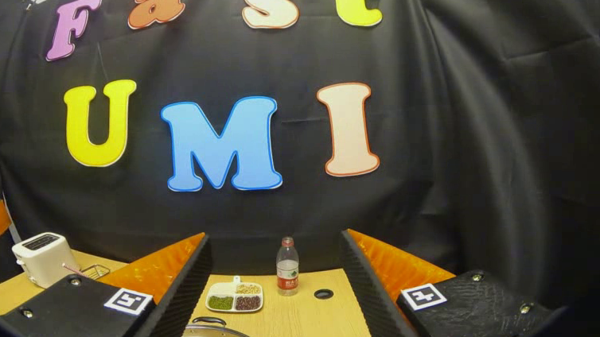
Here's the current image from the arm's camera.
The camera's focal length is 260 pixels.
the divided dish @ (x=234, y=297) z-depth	63.4 cm
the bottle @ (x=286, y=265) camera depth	65.4 cm
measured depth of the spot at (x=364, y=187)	75.9 cm
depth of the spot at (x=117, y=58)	59.9 cm
